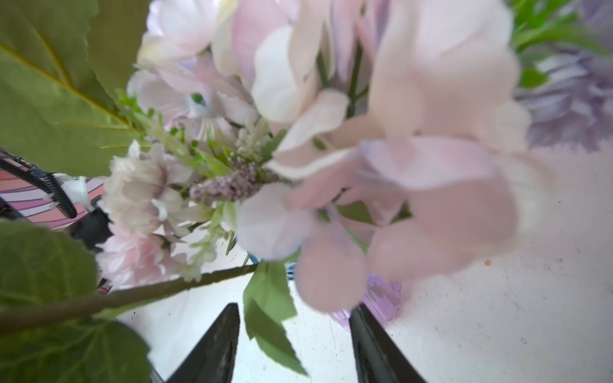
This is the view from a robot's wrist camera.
For point column 187, row 338 versus point column 211, row 353, closer to the camera is point column 211, row 353.
Of point column 181, row 18 and point column 315, row 320, the one sitting further away is point column 315, row 320.
In camera coordinates, point column 61, row 121 has a depth of 113 millimeters.
The camera is separated from point column 152, row 88 by 80 millimeters.
A string stretched from point column 98, row 280 to point column 152, row 88 would measure 65 millimeters.
Measured point to point, point column 211, row 353 and point column 315, row 320 are 291 millimeters apart.
From the lens, point column 98, row 280 is about 68 millimeters away.
